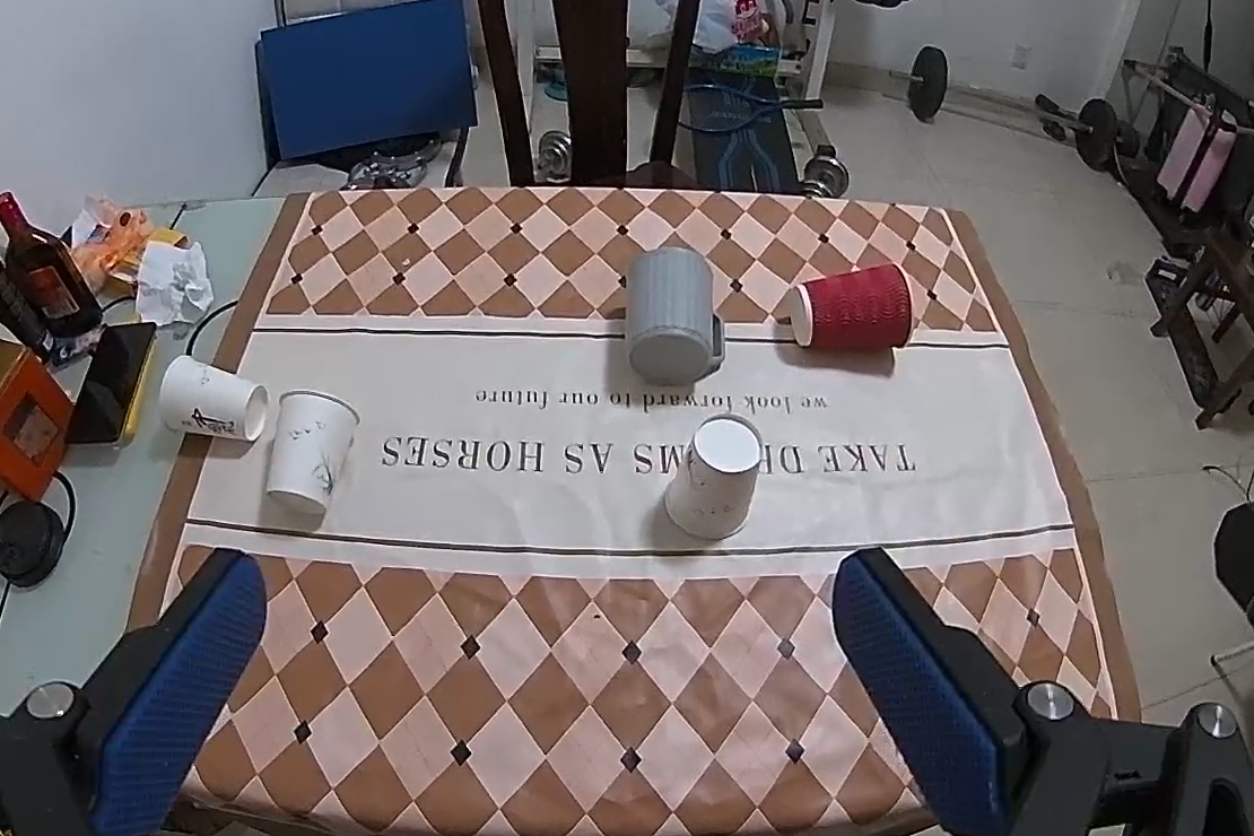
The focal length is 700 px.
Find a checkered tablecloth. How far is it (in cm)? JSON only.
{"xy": [540, 669], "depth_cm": 42.7}
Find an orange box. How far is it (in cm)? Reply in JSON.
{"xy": [3, 432], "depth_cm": 45.6}
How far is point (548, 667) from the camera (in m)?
0.428
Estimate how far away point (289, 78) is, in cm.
119.2
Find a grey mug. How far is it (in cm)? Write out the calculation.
Location: (670, 313)
Edge pixels: (662, 246), (680, 387)
Size in pixels = sqrt((680 - 662)^2 + (387 - 246)^2) = 142 px
Actual size ≈ 11.9 cm
Distance from the camera = focal length * actual size / size in pixels = 700 * 11.9 / 142 = 58.7 cm
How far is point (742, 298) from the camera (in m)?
0.641
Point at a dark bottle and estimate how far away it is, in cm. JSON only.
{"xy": [37, 273], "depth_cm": 56.5}
